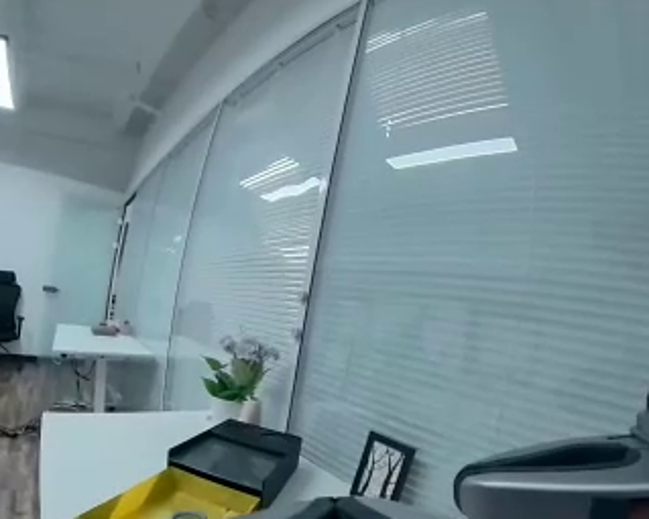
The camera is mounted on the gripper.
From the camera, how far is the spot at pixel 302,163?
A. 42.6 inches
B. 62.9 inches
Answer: A
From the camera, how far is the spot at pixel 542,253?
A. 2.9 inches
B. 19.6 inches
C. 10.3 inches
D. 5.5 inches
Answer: B
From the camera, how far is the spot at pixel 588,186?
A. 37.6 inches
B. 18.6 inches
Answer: B
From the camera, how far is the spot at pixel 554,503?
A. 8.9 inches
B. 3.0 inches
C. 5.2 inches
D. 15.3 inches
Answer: B
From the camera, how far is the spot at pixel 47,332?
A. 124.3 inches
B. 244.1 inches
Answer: A
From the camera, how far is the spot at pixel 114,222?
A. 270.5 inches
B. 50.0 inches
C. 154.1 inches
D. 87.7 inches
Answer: C
